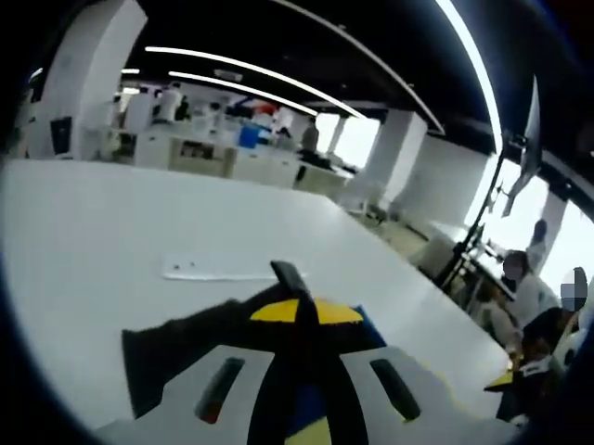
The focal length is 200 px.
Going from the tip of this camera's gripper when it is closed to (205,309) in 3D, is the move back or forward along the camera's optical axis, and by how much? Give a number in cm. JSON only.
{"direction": "forward", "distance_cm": 12.0}

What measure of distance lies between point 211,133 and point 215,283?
209.7 centimetres

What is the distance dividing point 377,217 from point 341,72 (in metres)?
3.02

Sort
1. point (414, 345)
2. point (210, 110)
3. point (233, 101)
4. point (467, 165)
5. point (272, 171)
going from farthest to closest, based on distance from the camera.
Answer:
point (233, 101) > point (210, 110) > point (467, 165) > point (272, 171) > point (414, 345)

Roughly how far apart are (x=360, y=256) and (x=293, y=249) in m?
0.22

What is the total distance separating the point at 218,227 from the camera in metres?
0.46

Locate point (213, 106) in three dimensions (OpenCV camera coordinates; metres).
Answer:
(-2.701, -3.355, 4.767)

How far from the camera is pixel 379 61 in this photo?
2.06m

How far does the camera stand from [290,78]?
397.3cm

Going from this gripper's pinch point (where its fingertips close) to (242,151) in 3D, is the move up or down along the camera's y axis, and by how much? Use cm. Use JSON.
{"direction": "up", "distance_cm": 78.0}

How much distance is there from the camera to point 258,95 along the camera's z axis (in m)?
5.36

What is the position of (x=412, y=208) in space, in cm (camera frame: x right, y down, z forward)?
(260.1, -24.4, 423.9)

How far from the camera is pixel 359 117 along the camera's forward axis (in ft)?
16.59

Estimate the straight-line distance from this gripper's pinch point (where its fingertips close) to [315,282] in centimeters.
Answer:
28.8

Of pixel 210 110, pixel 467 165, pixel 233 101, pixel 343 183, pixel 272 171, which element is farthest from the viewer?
pixel 233 101

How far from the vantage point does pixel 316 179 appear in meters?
3.47

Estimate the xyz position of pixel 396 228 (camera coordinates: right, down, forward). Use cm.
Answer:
(205.0, 22.7, 404.2)

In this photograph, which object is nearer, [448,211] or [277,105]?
[448,211]

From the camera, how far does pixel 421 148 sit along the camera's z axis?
4.08 metres

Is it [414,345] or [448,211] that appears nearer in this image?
[414,345]

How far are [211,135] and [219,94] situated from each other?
453.5 centimetres

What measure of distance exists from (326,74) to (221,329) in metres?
4.68

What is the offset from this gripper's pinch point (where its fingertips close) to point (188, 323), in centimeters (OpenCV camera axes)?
(-15.5, 9.3, 8.4)

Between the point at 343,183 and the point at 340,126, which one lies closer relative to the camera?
the point at 343,183

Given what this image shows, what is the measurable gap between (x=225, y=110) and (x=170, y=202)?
5929mm

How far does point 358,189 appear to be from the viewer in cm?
251.6

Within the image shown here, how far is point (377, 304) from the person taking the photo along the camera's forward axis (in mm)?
385
